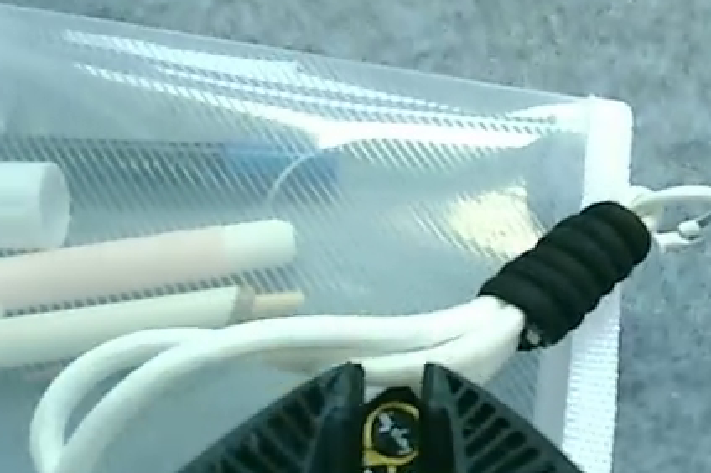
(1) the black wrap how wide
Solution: Around 1.7 cm across.
